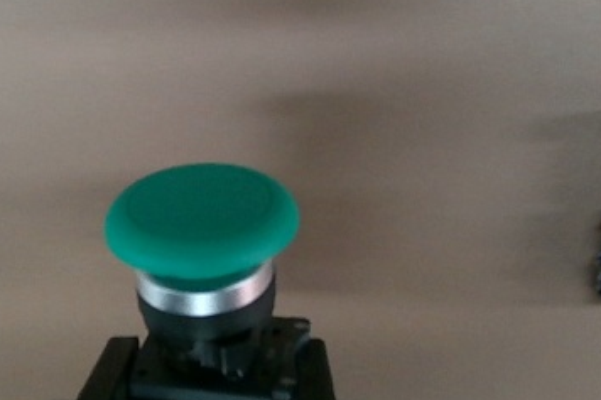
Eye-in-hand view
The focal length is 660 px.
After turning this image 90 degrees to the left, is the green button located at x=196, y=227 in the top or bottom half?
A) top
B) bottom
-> B
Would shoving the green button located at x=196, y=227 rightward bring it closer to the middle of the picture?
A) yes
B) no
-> A
